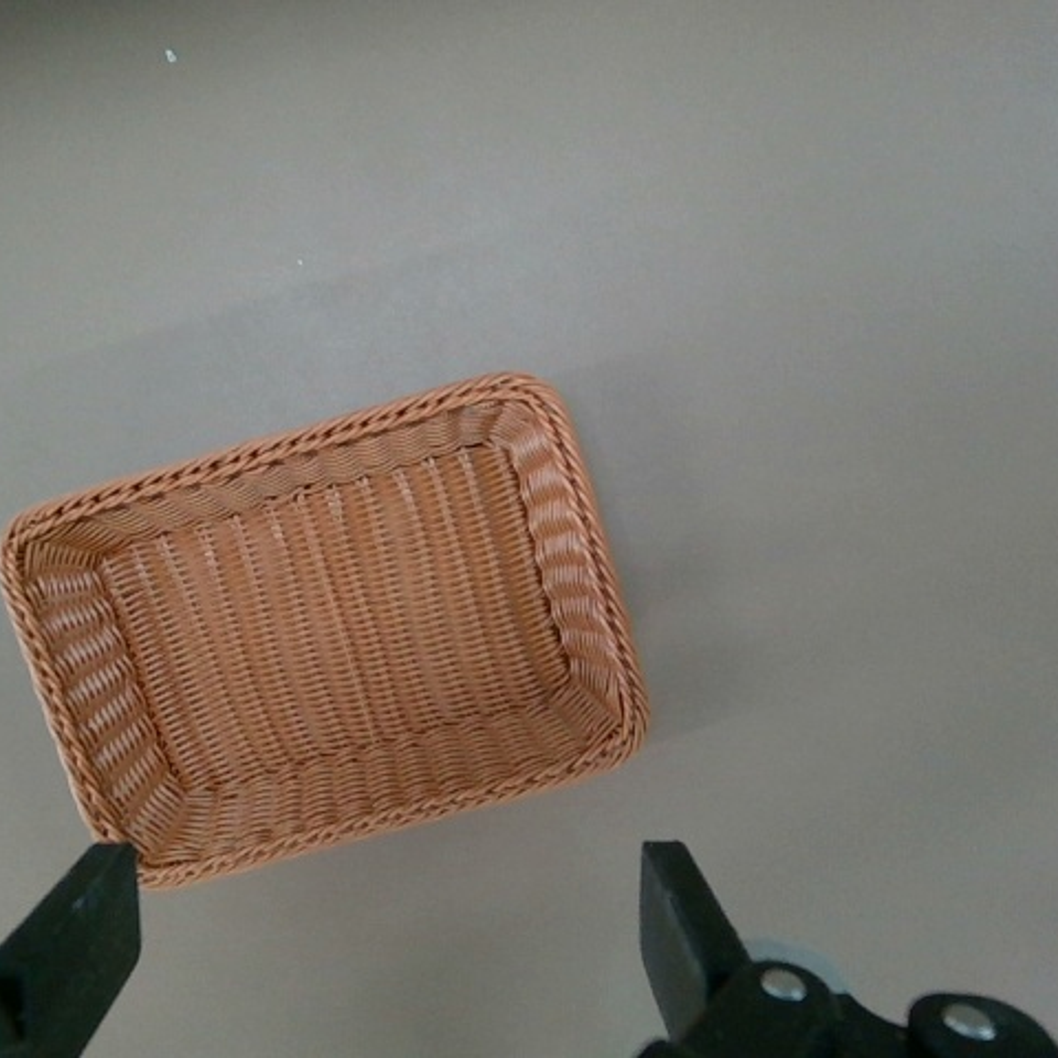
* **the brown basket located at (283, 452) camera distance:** 486 millimetres
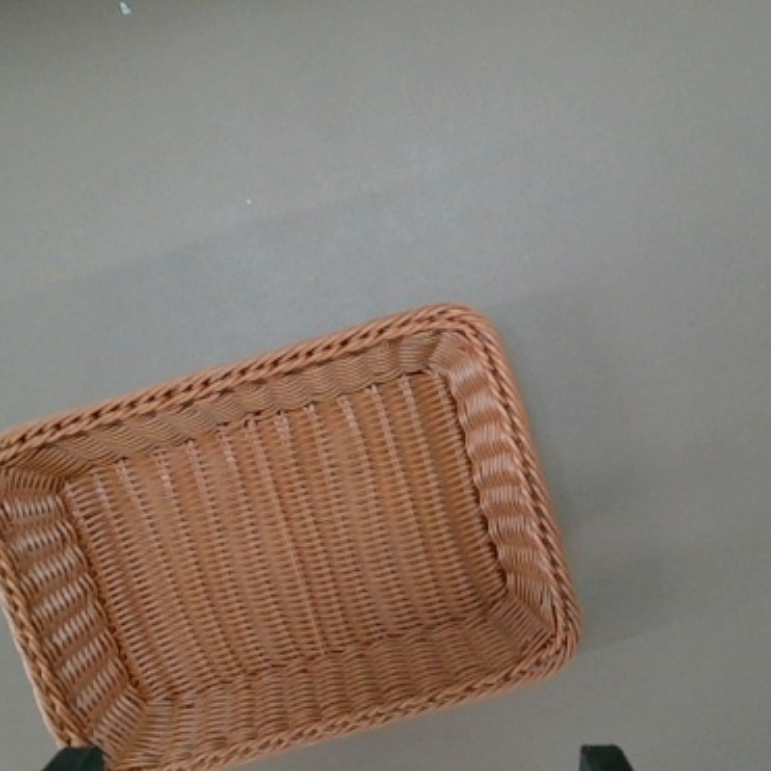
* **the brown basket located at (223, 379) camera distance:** 486 millimetres
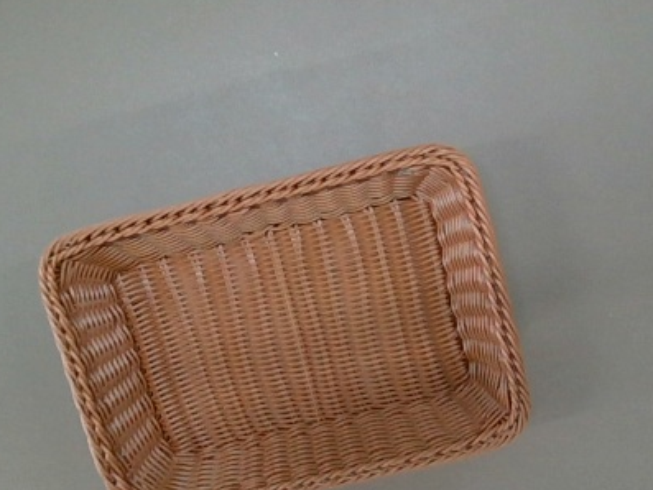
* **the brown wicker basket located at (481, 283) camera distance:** 498 millimetres
